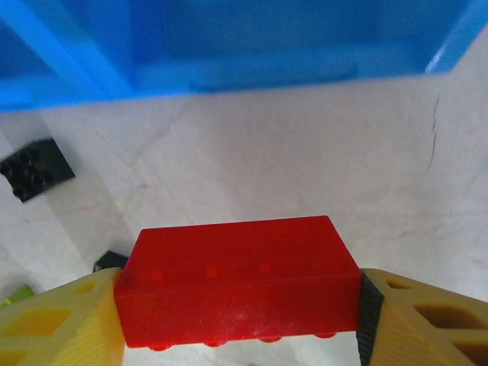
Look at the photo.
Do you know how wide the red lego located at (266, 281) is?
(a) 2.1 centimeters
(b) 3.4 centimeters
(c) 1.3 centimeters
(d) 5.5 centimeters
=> (b) 3.4 centimeters
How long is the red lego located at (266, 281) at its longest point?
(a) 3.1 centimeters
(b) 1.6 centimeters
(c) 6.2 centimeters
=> (c) 6.2 centimeters
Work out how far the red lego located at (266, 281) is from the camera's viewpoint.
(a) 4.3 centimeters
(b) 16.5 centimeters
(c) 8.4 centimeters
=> (c) 8.4 centimeters
